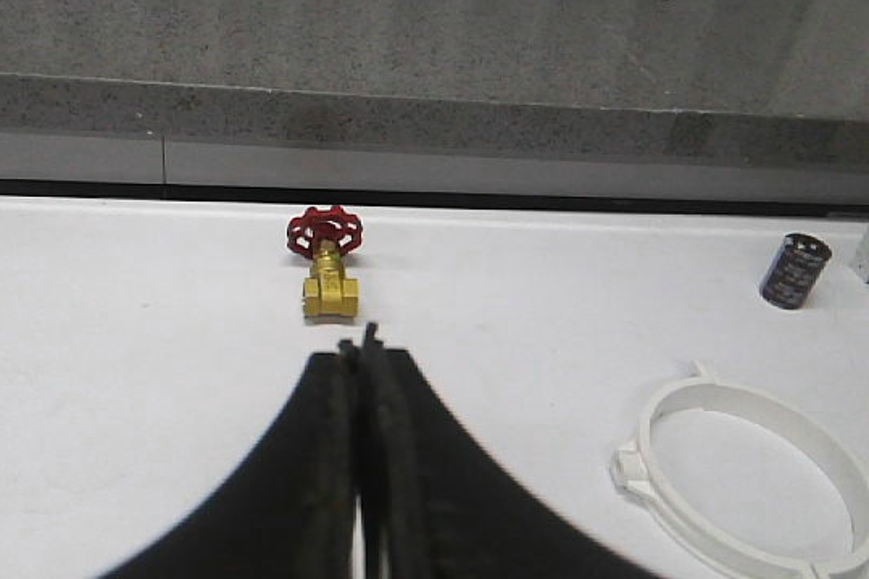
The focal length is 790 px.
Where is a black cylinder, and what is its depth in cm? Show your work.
Pixel: (802, 255)
Endpoints: (778, 305), (812, 237)
Apparent size = √((812 - 778)² + (305 - 237)²) = 76 px
Physical size ≈ 5.2 cm
Depth = focal length × physical size / apparent size = 790 × 5.2 / 76 = 54.1 cm
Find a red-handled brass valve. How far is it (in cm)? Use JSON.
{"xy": [323, 236], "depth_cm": 53.1}
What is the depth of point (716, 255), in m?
0.606
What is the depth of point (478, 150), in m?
0.588
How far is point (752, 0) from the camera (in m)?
0.842
